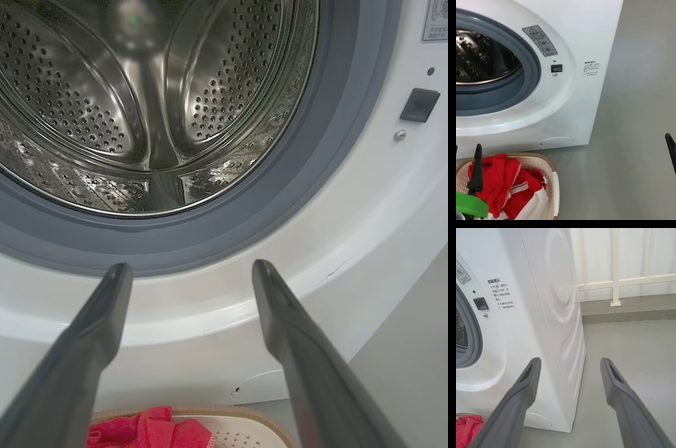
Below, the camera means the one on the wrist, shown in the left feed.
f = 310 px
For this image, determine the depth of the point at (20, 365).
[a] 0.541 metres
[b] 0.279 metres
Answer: b
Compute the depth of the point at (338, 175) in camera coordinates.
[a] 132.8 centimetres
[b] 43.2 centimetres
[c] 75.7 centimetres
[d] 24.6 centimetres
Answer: d
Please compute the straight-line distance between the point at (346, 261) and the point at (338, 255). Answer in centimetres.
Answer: 1.2 centimetres
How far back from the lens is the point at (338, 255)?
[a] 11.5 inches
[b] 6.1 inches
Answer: a
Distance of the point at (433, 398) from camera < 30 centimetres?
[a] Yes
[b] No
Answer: b
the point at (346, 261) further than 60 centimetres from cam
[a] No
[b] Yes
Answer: a
